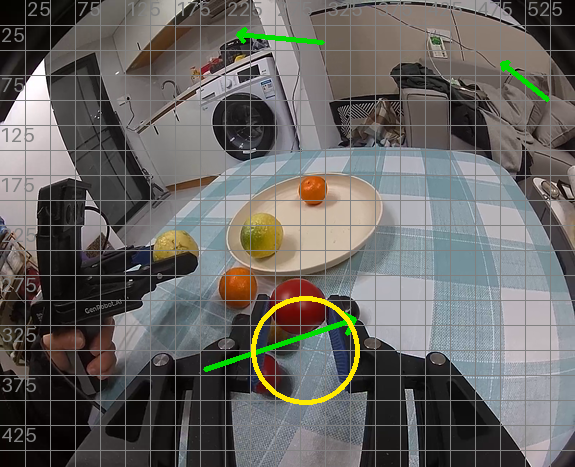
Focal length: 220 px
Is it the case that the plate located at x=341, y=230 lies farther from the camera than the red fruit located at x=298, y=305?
Yes
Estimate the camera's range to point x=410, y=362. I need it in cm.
6.9 centimeters
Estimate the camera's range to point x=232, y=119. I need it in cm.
126.5 centimeters
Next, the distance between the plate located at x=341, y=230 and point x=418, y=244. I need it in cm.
9.1 centimeters
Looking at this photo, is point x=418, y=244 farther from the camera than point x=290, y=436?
Yes
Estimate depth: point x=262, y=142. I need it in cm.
121.9 centimeters
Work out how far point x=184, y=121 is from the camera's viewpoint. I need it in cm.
140.0 centimeters
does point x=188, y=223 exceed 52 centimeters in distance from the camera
No
